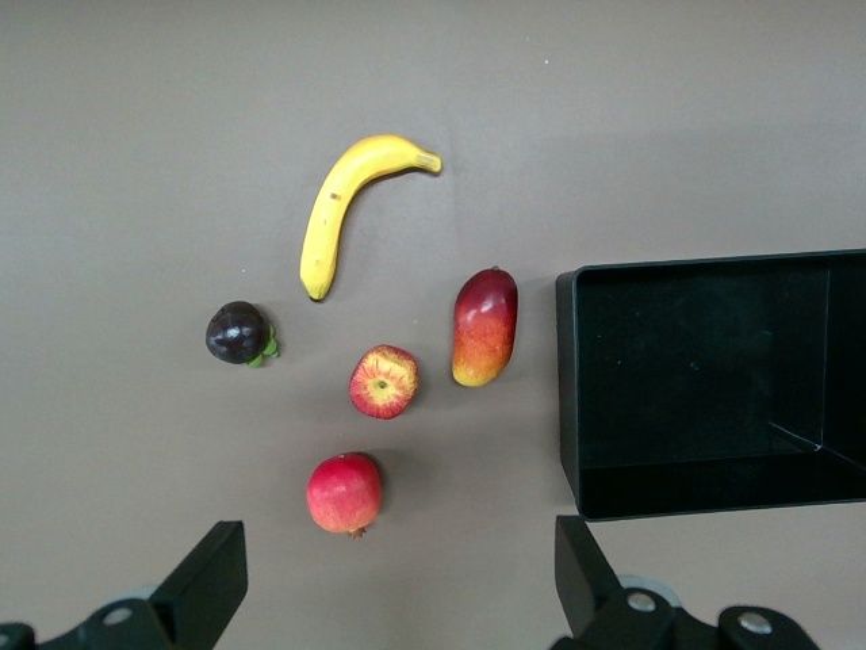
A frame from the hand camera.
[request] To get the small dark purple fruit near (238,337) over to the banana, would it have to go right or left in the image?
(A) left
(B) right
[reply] (B) right
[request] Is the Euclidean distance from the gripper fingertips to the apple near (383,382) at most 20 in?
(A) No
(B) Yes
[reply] (B) Yes
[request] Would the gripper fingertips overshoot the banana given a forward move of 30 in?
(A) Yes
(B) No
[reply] (A) Yes
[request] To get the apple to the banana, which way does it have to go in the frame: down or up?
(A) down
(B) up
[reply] (B) up
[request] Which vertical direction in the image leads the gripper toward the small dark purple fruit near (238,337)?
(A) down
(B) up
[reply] (B) up
